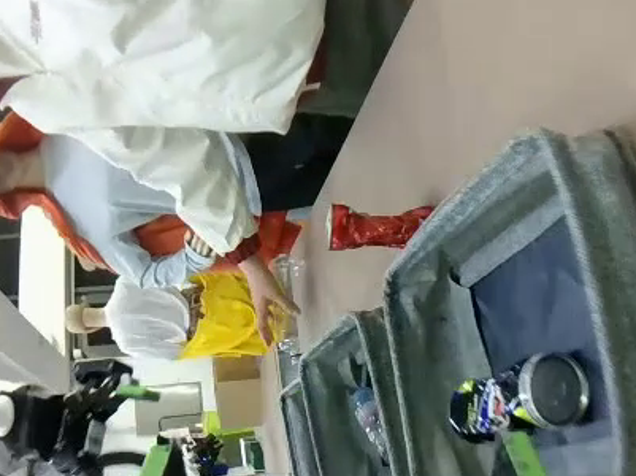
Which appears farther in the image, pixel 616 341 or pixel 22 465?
pixel 22 465

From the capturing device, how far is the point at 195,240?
141.6 centimetres

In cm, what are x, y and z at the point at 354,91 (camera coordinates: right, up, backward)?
(5.6, 22.9, -87.3)

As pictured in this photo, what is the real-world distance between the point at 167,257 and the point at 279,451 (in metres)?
1.353

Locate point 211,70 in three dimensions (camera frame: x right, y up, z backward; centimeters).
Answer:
(-14.6, 23.4, -76.6)

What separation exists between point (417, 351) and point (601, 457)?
222mm

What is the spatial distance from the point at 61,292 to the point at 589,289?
4856mm

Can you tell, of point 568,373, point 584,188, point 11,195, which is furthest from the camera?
point 11,195

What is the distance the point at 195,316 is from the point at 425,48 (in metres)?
2.182

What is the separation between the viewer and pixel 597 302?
0.879 feet

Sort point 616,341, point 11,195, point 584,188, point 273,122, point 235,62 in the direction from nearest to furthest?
1. point 616,341
2. point 584,188
3. point 235,62
4. point 273,122
5. point 11,195

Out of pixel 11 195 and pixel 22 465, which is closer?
pixel 22 465

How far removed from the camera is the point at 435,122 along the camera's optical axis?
2.007 ft

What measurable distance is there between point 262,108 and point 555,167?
23.53 inches

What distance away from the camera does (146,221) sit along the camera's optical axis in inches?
55.51

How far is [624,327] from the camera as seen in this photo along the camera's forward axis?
0.887ft

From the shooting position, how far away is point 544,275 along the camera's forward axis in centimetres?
41.7

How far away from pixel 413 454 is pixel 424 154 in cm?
33.1

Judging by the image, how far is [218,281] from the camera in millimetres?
2589

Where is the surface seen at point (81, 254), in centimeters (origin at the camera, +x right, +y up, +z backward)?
(-63.3, -3.4, -145.2)

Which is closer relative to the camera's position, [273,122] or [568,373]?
[568,373]

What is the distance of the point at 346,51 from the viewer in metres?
0.819

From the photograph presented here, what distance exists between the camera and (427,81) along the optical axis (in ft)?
2.047
